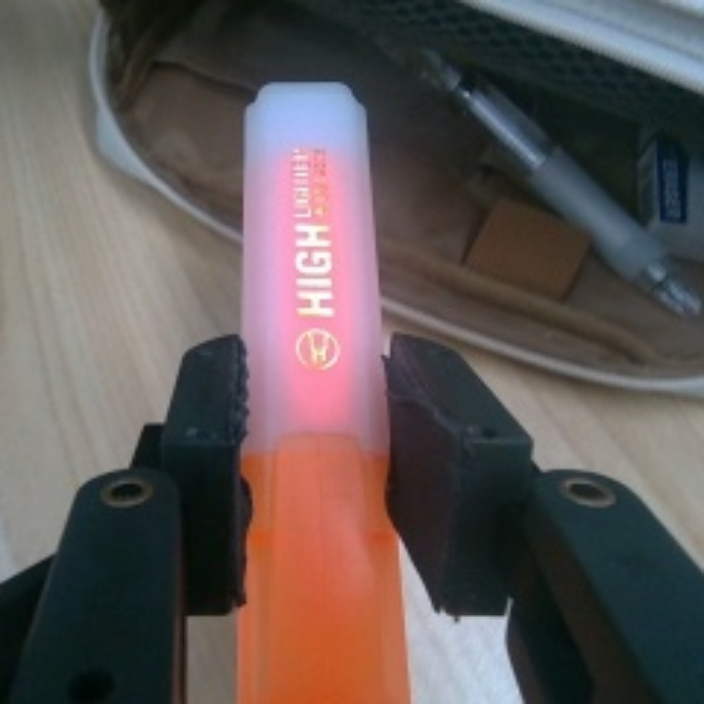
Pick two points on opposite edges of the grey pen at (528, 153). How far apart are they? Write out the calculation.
Real size ≈ 10.2 cm
Opposite edges: (423, 54), (696, 312)
Apparent size = √((696 − 423)² + (312 − 54)²) = 376 px
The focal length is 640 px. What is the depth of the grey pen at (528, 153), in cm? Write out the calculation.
Distance from the camera = focal length × real size ÷ apparent size = 640 × 10.2 ÷ 376 = 17.4 cm
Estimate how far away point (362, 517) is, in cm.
7.7
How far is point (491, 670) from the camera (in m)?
0.13
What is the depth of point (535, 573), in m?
0.07
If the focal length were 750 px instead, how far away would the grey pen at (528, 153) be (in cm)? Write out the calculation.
Distance from the camera = focal length × real size ÷ apparent size = 750 × 10.2 ÷ 376 = 20.3 cm
